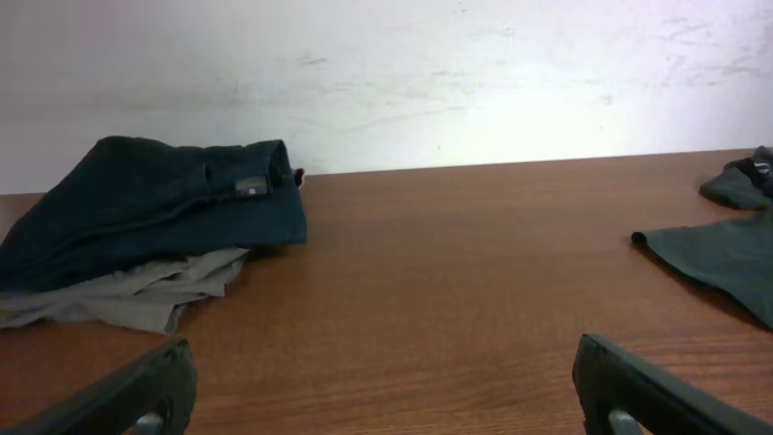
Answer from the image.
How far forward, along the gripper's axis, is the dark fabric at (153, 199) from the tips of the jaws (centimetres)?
Approx. 26.8 cm
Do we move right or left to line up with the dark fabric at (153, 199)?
Left
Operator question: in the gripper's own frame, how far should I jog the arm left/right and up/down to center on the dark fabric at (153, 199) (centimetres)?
22.2 cm left, 7.4 cm down
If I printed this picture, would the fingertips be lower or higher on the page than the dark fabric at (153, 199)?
Lower
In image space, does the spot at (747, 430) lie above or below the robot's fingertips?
Below
